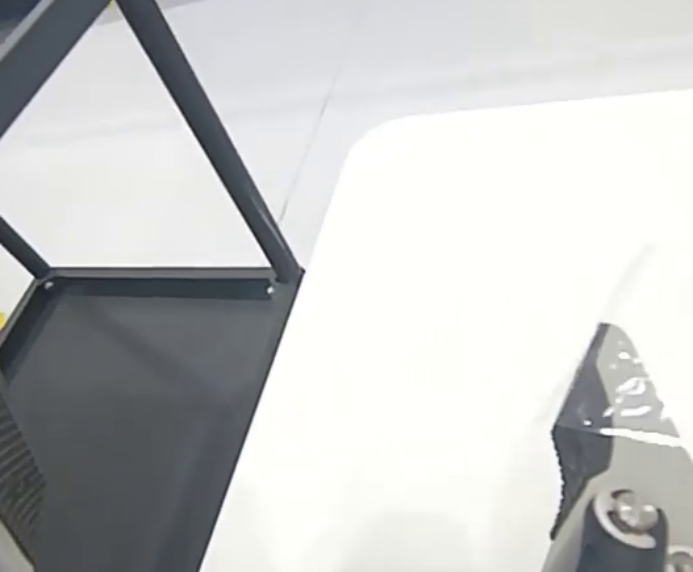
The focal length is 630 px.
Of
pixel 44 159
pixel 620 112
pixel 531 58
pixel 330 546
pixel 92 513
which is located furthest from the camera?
pixel 44 159

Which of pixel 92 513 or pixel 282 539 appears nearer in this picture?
pixel 282 539

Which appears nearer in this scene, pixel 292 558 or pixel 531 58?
pixel 292 558

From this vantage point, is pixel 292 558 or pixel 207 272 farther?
pixel 207 272

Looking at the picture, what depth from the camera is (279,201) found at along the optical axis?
1.39 m

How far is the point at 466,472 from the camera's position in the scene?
226 mm

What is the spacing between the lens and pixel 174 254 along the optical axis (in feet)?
4.48

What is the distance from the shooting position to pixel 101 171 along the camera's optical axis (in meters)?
1.68

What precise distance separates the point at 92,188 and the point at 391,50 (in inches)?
34.02

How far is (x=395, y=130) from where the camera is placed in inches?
14.02

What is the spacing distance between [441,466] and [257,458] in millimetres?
73

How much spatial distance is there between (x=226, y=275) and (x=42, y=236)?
112.7cm

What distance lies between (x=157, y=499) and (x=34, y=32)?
1.267ft

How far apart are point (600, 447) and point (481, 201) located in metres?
0.21

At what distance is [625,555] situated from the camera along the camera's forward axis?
8.2cm

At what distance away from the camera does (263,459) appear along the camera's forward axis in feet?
0.82

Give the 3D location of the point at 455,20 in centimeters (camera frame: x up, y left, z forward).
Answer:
(67.6, -27.6, 164.1)

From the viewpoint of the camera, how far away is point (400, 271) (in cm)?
29.3

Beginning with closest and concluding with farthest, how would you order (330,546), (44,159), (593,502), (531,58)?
1. (593,502)
2. (330,546)
3. (531,58)
4. (44,159)

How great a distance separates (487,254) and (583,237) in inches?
1.53

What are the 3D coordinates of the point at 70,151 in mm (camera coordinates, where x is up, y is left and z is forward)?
(401, 813, 1785)

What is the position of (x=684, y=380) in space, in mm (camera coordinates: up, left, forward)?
(-33, -116, 227)

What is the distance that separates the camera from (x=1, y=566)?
0.251ft
